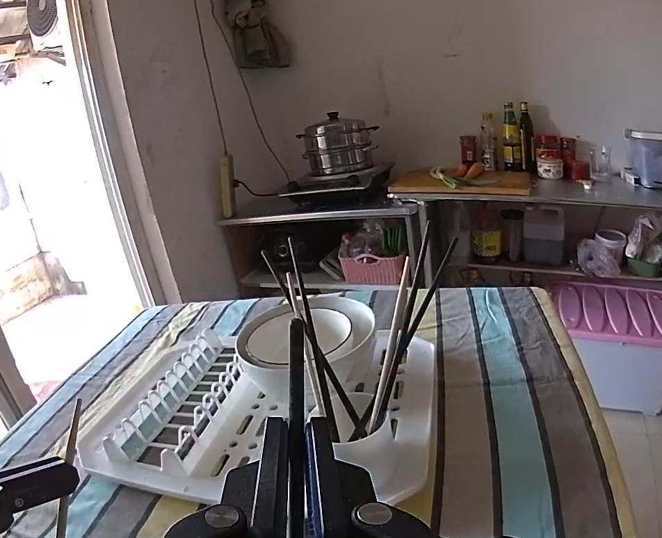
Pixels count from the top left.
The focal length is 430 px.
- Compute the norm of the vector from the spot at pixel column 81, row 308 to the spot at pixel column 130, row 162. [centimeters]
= 216.3
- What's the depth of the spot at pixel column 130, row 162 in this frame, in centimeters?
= 126.4
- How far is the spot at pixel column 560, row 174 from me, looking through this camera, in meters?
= 1.317
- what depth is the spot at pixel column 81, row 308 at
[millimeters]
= 2894
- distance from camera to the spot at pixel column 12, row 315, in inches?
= 112.0
